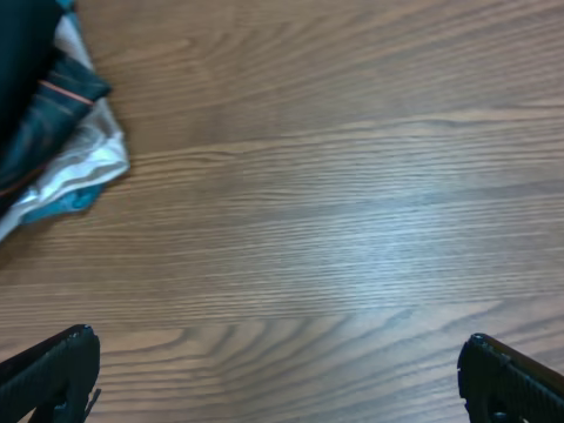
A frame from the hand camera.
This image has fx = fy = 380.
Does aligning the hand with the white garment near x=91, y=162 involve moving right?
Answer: no
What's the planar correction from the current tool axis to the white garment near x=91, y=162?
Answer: left by 16.2 cm / down by 3.2 cm
